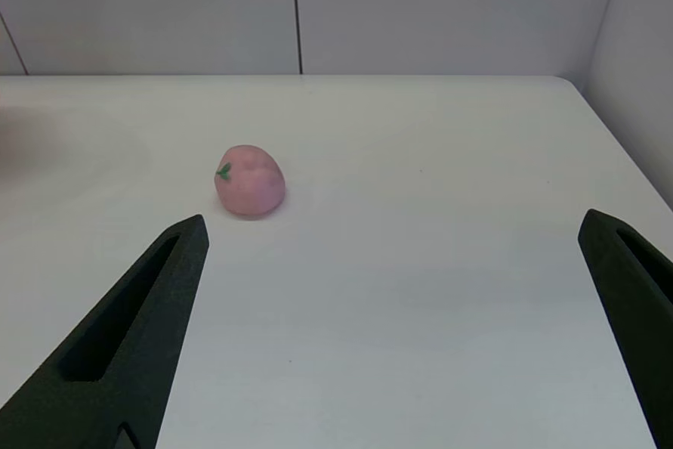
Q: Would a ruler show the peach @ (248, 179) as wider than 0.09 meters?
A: No
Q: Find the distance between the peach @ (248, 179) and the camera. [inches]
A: 16.0 inches
